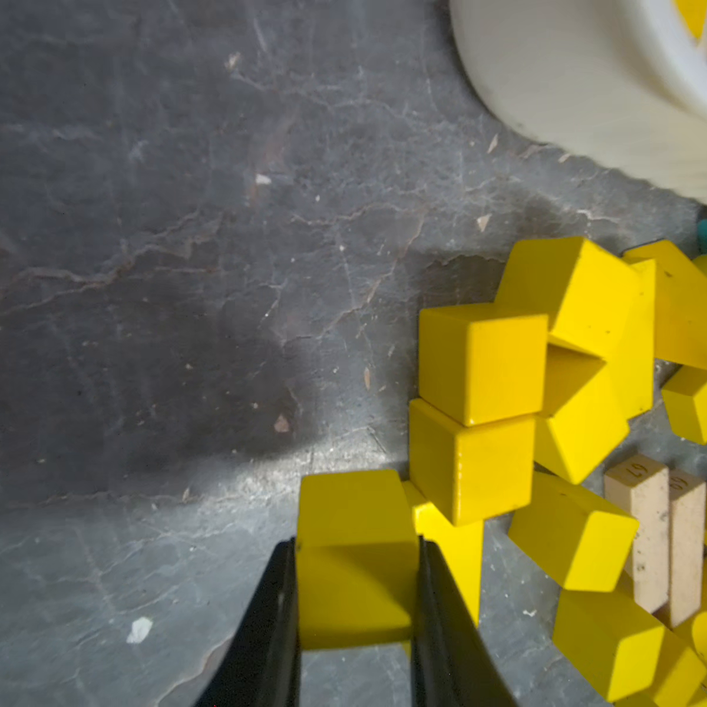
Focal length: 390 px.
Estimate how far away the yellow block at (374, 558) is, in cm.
7.9
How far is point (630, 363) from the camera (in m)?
0.157
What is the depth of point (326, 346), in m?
0.126
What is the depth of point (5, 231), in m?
0.092
